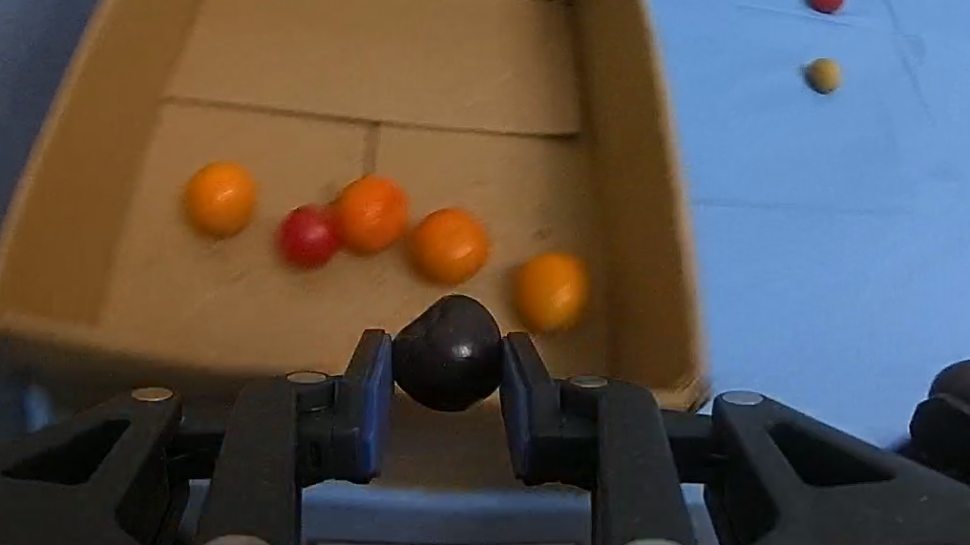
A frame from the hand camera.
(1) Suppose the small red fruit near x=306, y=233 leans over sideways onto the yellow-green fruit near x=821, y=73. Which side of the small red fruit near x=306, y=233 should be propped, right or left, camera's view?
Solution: right
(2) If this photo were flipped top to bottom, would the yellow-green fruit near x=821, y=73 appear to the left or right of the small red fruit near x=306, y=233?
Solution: right
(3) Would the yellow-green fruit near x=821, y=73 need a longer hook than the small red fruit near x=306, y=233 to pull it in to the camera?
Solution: yes
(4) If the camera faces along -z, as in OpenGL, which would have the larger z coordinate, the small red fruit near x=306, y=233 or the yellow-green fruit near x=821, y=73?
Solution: the small red fruit
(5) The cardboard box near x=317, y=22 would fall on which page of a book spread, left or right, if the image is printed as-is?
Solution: left
